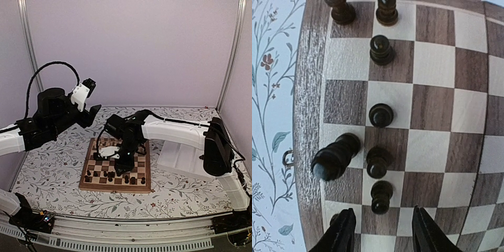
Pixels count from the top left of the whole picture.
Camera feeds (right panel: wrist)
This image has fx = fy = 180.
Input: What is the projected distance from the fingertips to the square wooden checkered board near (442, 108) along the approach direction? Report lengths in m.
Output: 0.049 m
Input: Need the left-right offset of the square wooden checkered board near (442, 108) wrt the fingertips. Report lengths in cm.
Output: Right 4.2 cm
